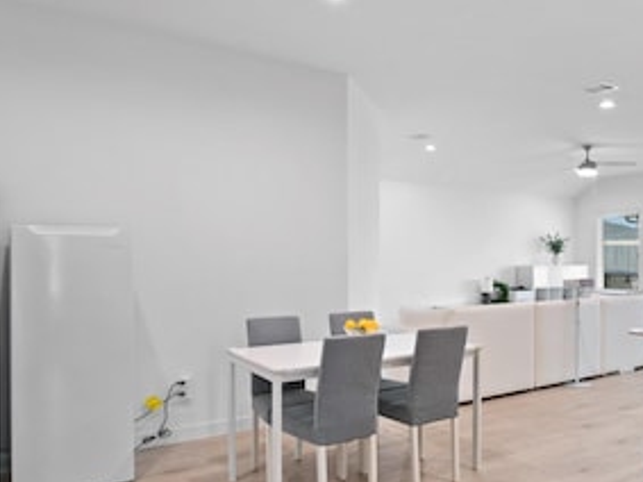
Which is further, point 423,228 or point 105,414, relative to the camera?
point 423,228

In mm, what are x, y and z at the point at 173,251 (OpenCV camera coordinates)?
(-919, 73, 4482)

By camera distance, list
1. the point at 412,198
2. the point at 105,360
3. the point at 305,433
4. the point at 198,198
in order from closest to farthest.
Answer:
the point at 305,433
the point at 105,360
the point at 198,198
the point at 412,198

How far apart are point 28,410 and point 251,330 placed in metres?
1.19

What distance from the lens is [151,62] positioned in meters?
4.44

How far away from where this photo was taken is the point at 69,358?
3.68 m

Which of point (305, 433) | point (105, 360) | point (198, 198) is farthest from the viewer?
point (198, 198)

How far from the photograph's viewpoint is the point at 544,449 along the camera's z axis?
3.88 metres

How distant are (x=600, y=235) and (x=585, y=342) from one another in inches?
220

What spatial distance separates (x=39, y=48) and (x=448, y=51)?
2529 millimetres

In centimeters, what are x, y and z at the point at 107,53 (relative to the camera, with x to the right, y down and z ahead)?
(-127, -117, 433)

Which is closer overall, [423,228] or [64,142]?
[64,142]

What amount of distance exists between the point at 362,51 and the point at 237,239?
1.60 metres

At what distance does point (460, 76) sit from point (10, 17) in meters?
2.97

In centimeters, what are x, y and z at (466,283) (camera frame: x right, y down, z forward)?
(253, 72, 1038)

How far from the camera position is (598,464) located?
3.52 m

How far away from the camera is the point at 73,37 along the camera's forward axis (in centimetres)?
424

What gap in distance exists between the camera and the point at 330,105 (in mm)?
5010

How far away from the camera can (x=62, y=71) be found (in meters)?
4.22

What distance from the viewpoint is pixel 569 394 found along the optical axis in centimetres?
534

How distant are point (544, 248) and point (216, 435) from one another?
26.7 ft

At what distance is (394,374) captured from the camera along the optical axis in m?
4.52

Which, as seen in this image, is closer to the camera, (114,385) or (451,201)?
(114,385)
